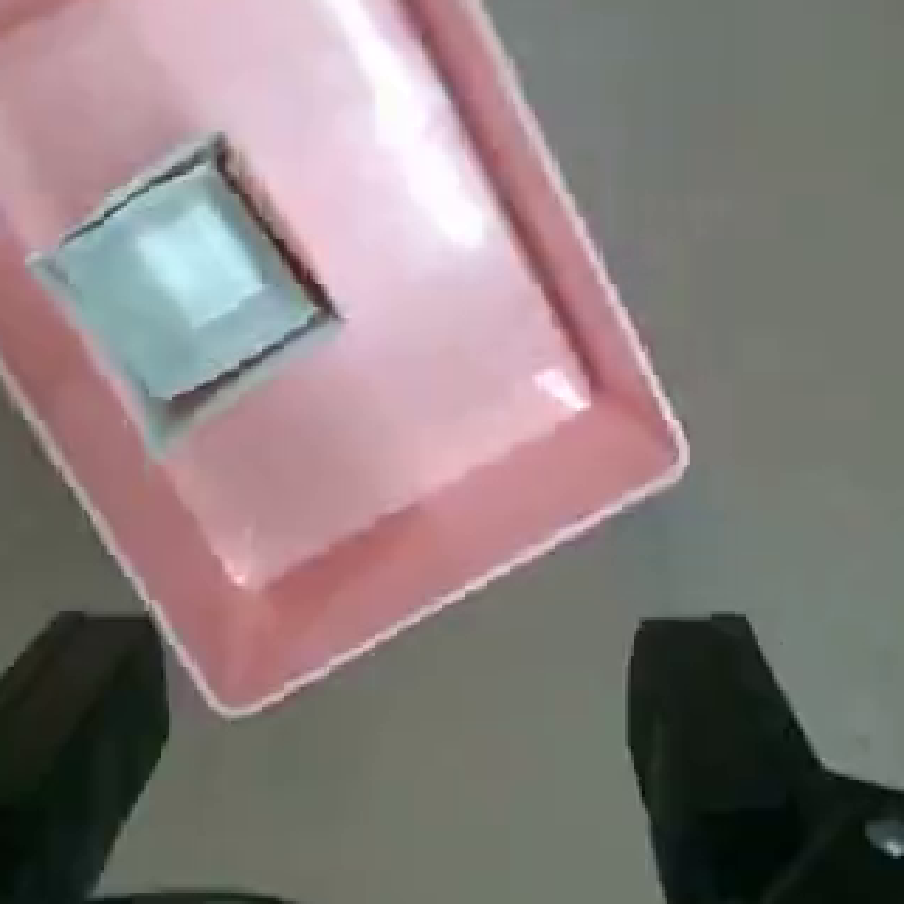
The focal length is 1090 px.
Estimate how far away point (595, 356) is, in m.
0.559
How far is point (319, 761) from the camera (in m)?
0.600
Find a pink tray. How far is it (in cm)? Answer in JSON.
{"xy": [274, 1], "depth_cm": 52.1}
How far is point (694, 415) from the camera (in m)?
0.600
